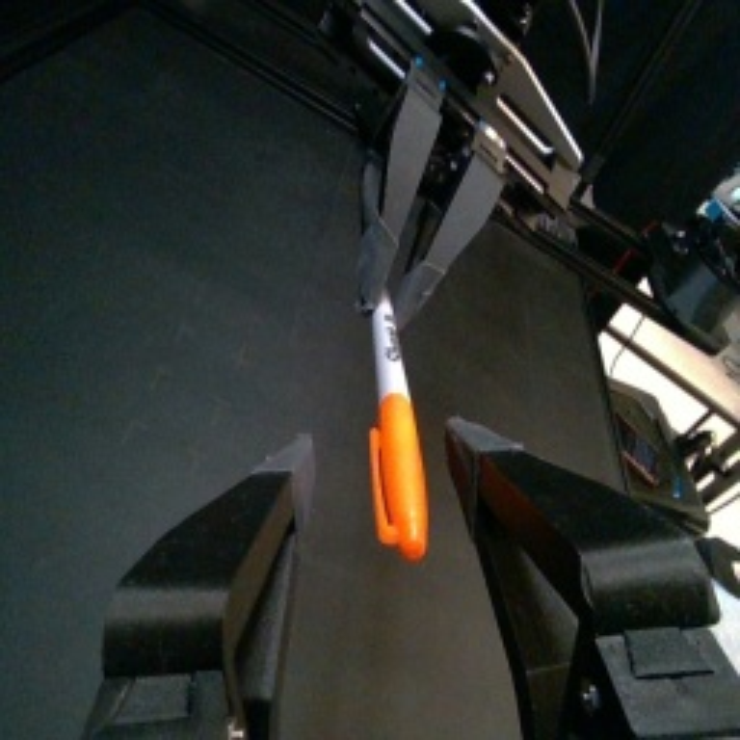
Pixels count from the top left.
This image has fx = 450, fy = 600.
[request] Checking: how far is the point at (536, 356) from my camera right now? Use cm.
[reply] 59.9 centimetres, roughly.
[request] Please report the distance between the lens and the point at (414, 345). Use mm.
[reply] Approximately 517 millimetres.
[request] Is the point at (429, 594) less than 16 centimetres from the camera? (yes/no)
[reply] No
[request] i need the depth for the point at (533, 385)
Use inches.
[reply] Estimated at 22.3 inches.
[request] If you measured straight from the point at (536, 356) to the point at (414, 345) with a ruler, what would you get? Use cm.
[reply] Straight line: 18.9 centimetres.
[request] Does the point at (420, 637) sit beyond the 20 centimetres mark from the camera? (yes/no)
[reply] Yes
